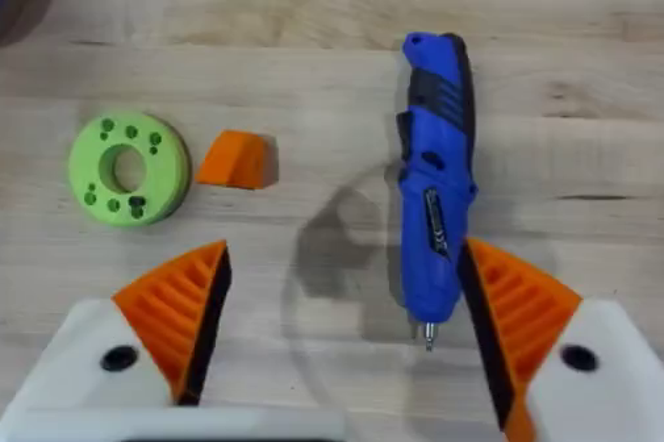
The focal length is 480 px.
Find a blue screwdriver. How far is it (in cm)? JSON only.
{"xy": [434, 122], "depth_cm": 33.1}
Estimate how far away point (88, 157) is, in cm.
36.6
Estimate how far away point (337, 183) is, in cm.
37.5
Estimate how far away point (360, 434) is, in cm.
38.7
